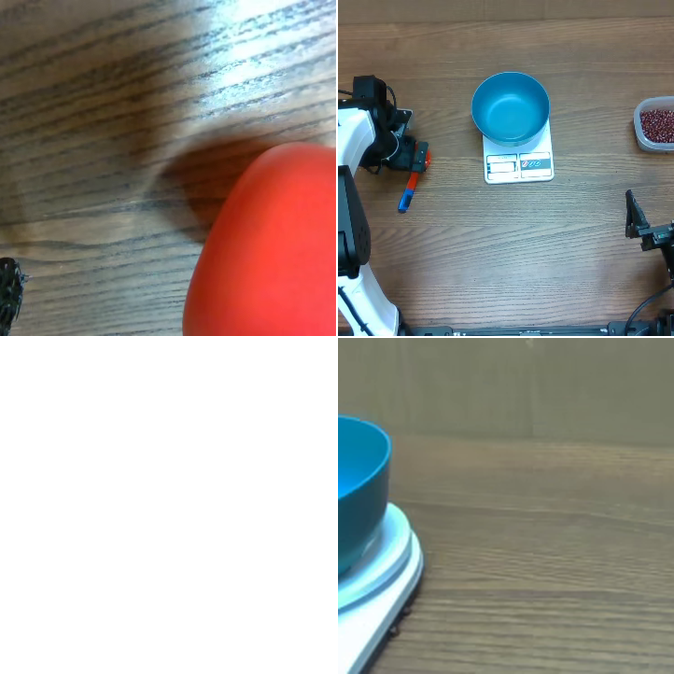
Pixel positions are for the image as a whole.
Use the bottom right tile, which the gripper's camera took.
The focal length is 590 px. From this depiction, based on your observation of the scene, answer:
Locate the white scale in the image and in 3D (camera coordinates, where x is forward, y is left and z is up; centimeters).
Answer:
(382,575), at (38.8, 7.6, -4.3)

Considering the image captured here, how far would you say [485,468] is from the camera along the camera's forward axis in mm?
597

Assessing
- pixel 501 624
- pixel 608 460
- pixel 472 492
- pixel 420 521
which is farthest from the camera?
pixel 608 460

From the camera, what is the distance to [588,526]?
48.6 centimetres

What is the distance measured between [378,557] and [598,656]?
15.6 centimetres

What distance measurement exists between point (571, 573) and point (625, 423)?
0.773 feet

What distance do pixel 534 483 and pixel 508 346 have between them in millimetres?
155

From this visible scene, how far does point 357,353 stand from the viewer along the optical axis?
671 millimetres

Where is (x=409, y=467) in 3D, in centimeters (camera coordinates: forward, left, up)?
(60.8, 9.5, 4.0)

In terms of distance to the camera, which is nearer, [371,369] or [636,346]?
[636,346]

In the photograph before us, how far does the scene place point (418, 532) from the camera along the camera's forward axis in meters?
0.50

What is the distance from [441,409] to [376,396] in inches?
3.13

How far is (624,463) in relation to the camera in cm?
58.4

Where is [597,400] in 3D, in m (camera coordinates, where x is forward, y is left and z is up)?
(0.607, -0.097, 0.111)

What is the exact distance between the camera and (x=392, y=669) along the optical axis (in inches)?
14.47

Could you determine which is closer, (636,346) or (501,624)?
(501,624)

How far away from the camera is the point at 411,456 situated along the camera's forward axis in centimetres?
63.5

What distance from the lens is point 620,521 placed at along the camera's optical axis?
0.49 m
